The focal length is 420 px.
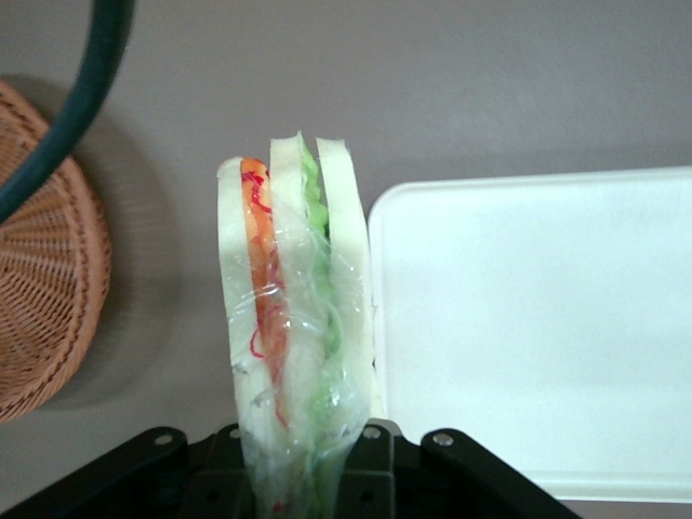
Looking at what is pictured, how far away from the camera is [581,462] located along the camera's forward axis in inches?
13.75

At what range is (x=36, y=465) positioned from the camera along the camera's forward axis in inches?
15.93

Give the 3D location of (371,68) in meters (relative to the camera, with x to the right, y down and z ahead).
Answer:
(0.017, -0.149, 0.316)

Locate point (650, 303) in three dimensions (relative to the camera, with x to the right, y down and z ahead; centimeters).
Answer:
(23.4, 3.0, 32.3)

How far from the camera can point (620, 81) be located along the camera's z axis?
300 mm

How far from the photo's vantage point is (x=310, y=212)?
135 mm

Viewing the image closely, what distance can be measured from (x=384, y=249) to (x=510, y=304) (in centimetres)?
11.0

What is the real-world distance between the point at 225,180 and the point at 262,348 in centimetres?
5.7

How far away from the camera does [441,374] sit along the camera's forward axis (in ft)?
1.140

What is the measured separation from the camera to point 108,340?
37.4 centimetres

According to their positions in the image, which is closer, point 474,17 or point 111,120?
point 474,17

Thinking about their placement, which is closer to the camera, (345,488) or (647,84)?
(345,488)

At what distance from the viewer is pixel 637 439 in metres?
0.342

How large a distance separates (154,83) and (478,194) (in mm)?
271

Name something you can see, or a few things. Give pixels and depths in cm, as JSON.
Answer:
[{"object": "sandwich", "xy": [293, 335], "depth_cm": 12.2}]

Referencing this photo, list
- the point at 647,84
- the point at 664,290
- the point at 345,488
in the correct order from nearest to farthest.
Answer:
the point at 345,488 → the point at 647,84 → the point at 664,290

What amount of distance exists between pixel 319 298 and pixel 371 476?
0.052 m

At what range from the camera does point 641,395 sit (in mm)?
336
